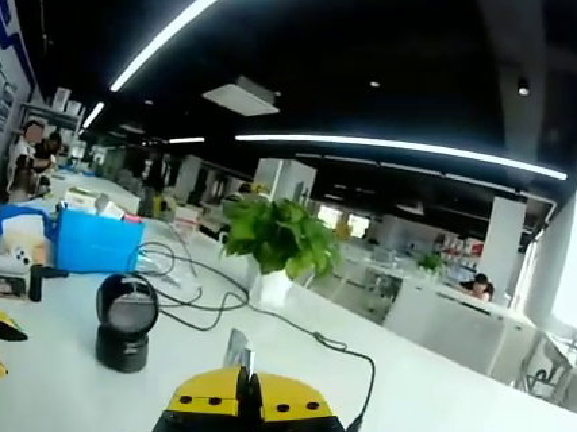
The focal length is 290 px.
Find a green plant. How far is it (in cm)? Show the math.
Position in the image: (287, 239)
Edge pixels: (228, 233), (337, 244)
Size in pixels = sqrt((337 - 228)^2 + (244 - 233)^2) = 110 px
Real size ≈ 30.9 cm
Distance from the camera = focal length * real size / size in pixels = 290 * 30.9 / 110 = 81.5 cm
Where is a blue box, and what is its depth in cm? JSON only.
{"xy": [93, 243], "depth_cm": 60.1}
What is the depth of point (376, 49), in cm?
213.3
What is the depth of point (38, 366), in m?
0.260
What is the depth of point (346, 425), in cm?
34.7
